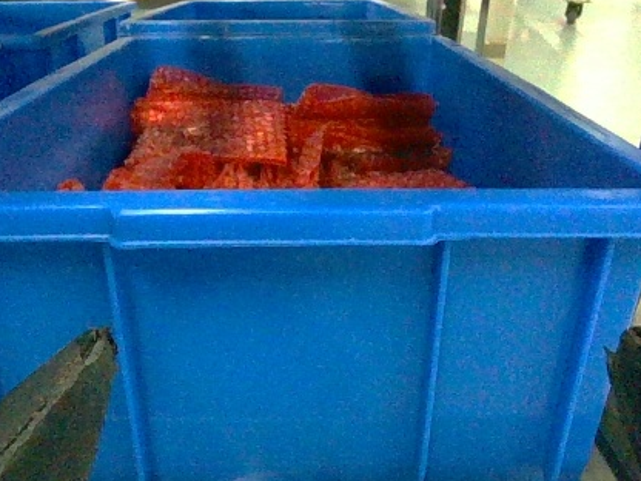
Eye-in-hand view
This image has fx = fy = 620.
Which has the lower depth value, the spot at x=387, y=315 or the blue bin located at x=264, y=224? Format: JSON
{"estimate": "blue bin located at x=264, y=224"}
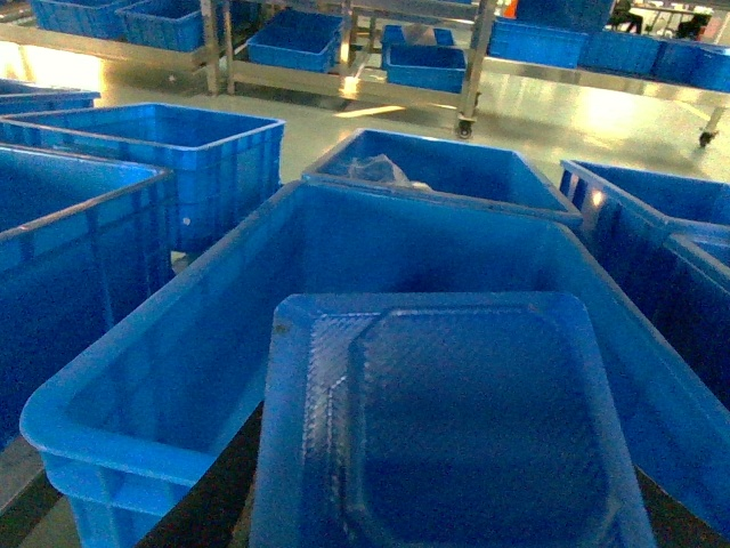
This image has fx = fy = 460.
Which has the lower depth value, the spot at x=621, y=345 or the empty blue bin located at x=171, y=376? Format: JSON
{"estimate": "empty blue bin located at x=171, y=376"}
